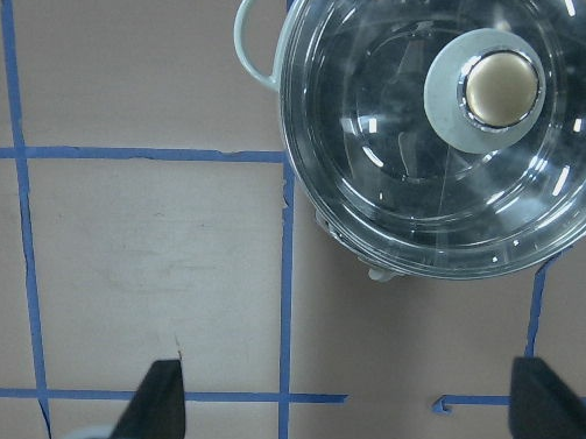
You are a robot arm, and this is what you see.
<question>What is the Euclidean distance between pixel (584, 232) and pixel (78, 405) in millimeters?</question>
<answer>Roughly 480 mm</answer>
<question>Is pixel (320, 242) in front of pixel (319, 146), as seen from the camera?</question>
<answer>No</answer>
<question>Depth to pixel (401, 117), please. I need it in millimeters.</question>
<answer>Roughly 396 mm</answer>
